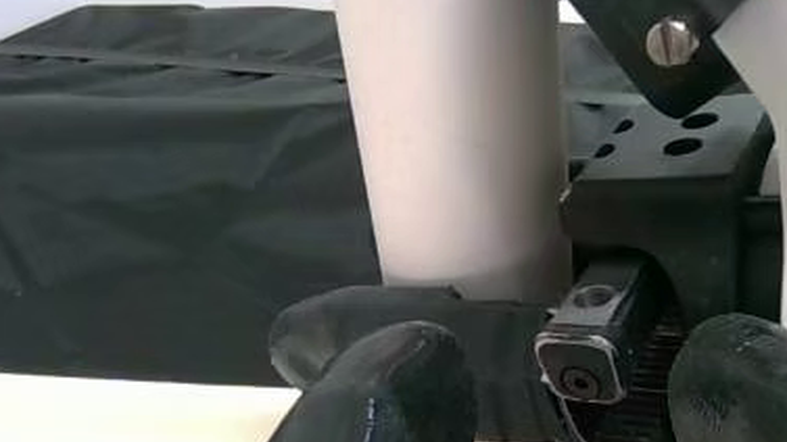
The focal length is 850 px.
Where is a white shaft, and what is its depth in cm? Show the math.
Location: (449, 11)
Opposite edges: (348, 67), (555, 41)
Size in the image = √((555 − 348)² + (67 − 41)²) = 209 px
Actual size ≈ 3.5 cm
Depth = focal length × actual size / size in the image = 850 × 3.5 / 209 = 14.2 cm
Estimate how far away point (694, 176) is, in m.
0.119
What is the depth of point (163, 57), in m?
0.487
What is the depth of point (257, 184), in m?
0.343
